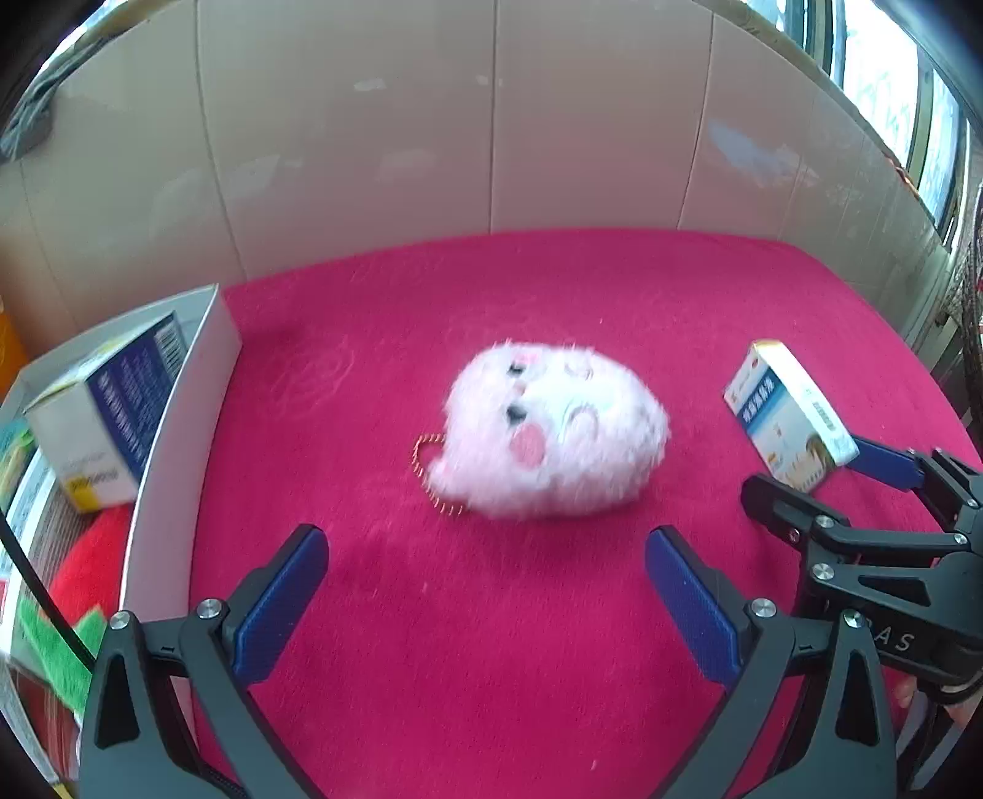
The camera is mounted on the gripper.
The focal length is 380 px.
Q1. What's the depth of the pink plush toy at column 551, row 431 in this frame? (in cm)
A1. Roughly 10.3 cm.

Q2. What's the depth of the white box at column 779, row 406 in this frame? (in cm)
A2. Roughly 12.8 cm.

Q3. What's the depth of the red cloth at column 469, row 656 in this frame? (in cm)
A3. Roughly 9.8 cm.

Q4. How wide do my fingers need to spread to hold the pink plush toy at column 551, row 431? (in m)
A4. 0.067 m

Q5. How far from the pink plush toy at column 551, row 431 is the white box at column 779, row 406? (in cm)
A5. I'd say 11.2 cm.

